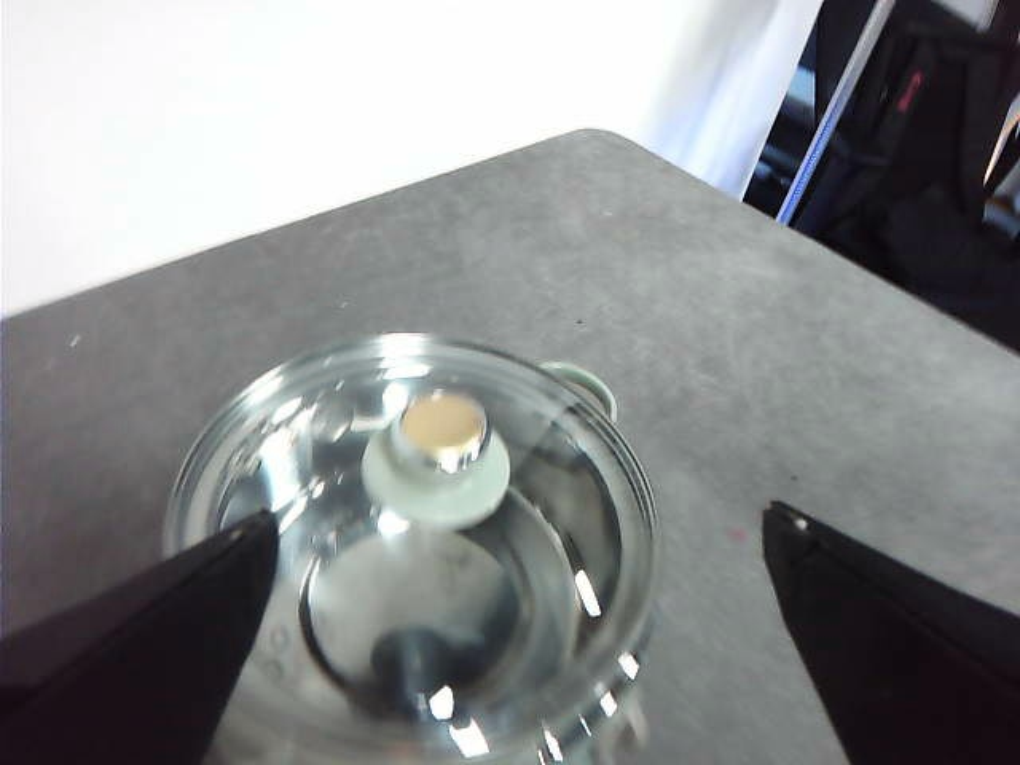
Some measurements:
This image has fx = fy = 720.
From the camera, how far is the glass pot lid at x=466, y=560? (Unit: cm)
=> 46.0
